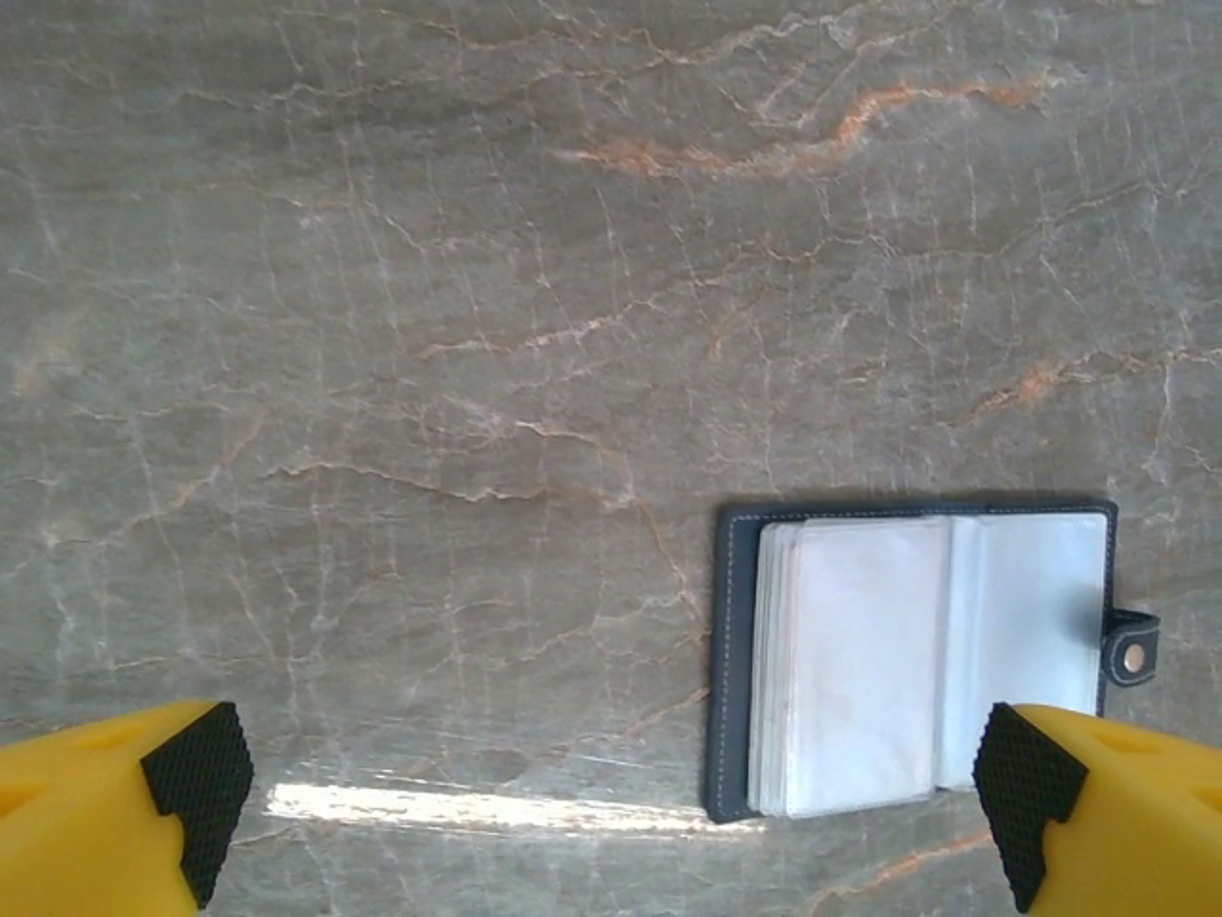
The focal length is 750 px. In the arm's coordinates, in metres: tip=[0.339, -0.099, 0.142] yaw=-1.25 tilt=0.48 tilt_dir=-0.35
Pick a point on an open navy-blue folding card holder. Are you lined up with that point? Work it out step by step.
Open navy-blue folding card holder: at (917, 660)
Going straight down, the gripper lands at: (477, 548)
Offset right in the image ~ 0.142 m
Offset up in the image ~ -0.046 m
Image right, in the arm's axes = (cos(yaw), sin(yaw)) = (cos(-1.25), sin(-1.25)) = (0.315, -0.949)
Image up, in the arm's axes = (-sin(yaw), cos(yaw)) = (0.949, 0.315)
Move = offset right * image right + offset up * image up = 0.142 * (0.315, -0.949) + (-0.046) * (0.949, 0.315) = (0.001, -0.149) m
Target = tip + move = (0.339, -0.099) + (0.001, -0.149) = (0.340, -0.248) m
Distance to move = sqrt(0.001**2 + (-0.149)**2) = 0.149 m
Lined up (within 0.02 m)? 0.149 >= 0.02, so no
